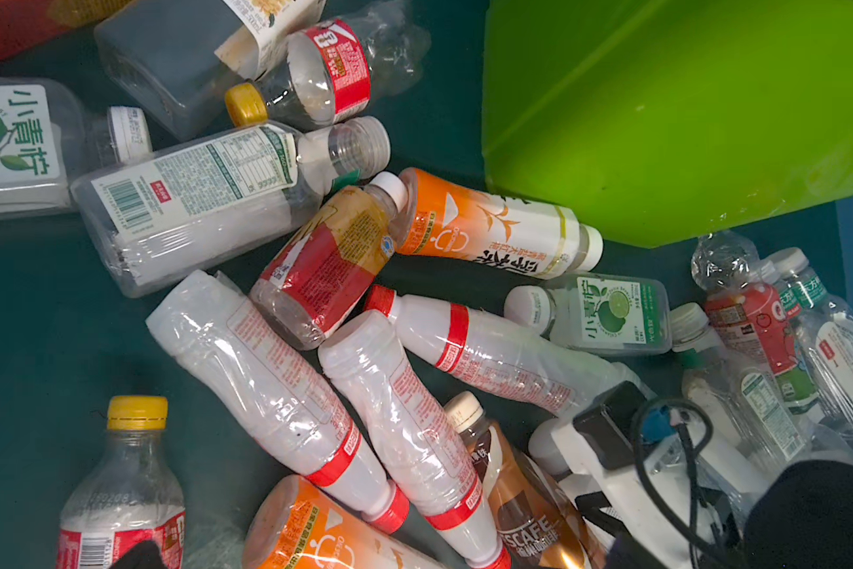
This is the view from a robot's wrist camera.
To narrow the gripper's gap from the lime-green bin at (x=703, y=94), is a move to the left or to the right needed?

Right

If the goal is to move the gripper away from the red-capped white bottle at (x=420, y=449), is the correct sideways direction left or right?

Left

Relative to the photo, should the lime-green bin at (x=703, y=94) be pushed down or up so it arrives at the red-capped white bottle?

Down

